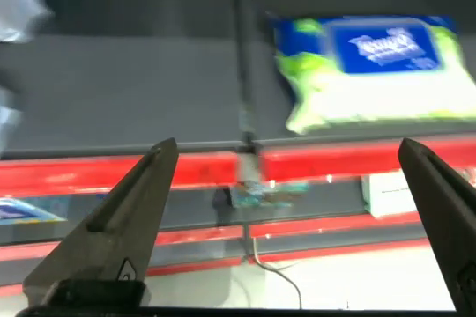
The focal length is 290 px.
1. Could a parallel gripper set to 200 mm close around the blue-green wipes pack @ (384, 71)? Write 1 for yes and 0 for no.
1
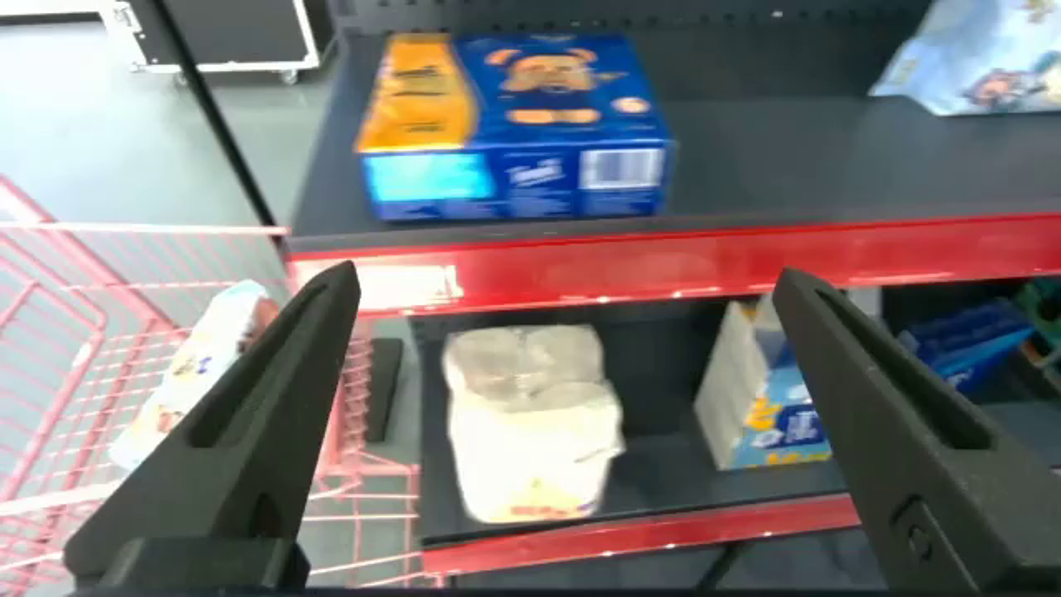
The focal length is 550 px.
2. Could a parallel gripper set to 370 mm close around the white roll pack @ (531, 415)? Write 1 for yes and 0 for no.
1
